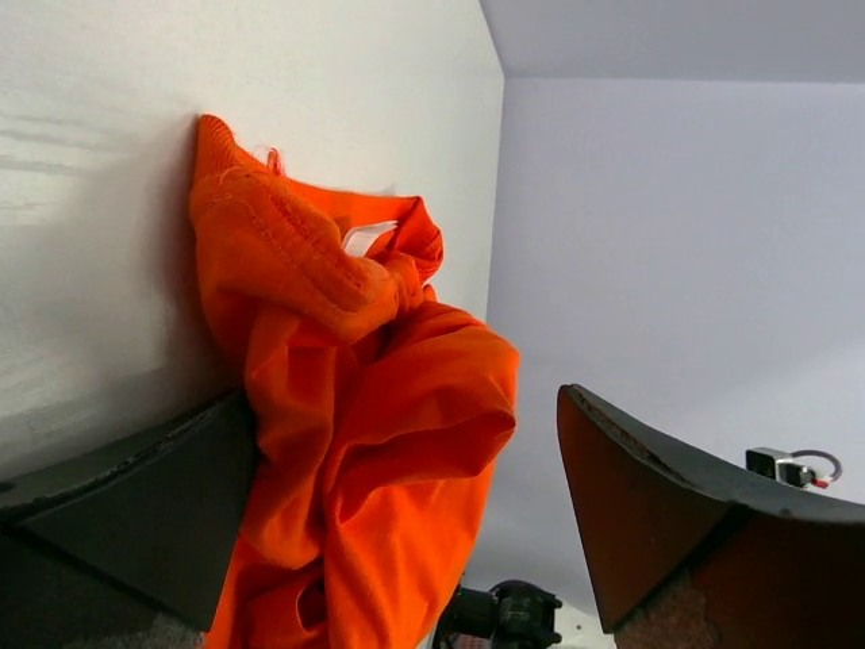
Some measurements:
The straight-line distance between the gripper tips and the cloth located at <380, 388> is 0.011m.
